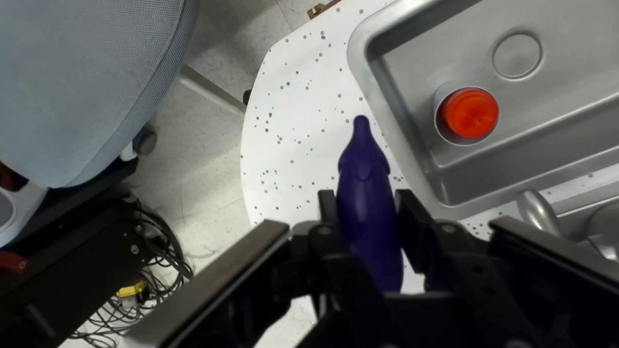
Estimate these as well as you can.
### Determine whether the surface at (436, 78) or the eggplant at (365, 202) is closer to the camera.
eggplant at (365, 202)

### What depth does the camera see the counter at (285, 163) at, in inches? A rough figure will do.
13

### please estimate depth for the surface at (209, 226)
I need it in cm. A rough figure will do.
105

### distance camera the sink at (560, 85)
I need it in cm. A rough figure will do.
33

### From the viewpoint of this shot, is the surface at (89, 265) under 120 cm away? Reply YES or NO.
YES

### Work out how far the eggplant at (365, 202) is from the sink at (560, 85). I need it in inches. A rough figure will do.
11

